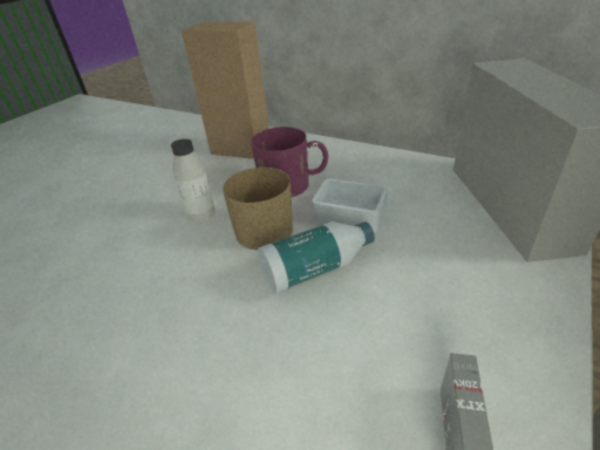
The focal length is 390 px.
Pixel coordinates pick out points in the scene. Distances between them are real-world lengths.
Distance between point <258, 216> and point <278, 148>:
22 centimetres
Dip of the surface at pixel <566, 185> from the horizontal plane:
90°
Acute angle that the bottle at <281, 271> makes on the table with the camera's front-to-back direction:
68°
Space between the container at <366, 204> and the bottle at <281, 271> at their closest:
3 centimetres
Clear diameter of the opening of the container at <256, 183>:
9 centimetres
